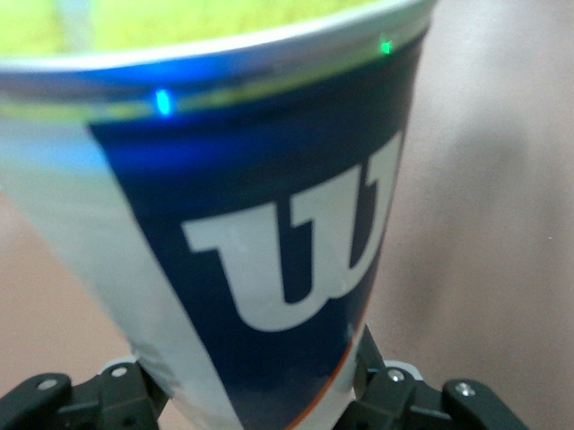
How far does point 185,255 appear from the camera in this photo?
0.059m

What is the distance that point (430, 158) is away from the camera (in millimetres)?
368

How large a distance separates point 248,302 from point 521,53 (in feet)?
2.264

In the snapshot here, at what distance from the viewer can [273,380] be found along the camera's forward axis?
0.274 feet

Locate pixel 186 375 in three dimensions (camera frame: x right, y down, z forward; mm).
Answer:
(-25, 38, 84)

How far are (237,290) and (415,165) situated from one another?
33.5cm

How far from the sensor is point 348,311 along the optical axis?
93mm

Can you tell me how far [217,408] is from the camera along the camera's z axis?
9.4 cm

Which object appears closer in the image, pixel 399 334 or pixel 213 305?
pixel 213 305

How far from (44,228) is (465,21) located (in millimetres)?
849

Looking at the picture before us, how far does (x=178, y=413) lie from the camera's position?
0.201m

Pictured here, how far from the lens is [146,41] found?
0.173m

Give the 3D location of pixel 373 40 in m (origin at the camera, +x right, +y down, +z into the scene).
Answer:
(0.015, -0.032, 0.062)

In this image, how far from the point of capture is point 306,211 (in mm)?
63

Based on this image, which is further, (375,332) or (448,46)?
(448,46)

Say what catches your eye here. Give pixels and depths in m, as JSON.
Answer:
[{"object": "blue-labelled can", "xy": [260, 242], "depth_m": 0.061}]

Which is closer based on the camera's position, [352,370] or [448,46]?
[352,370]

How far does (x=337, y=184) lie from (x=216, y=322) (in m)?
0.035
